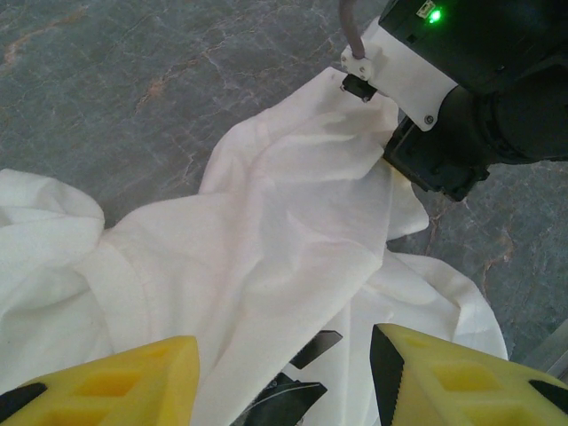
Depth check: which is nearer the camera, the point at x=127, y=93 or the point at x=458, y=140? The point at x=458, y=140
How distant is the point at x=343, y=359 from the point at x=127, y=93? 26.6 centimeters
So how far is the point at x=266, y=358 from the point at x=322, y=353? 5.1 centimeters
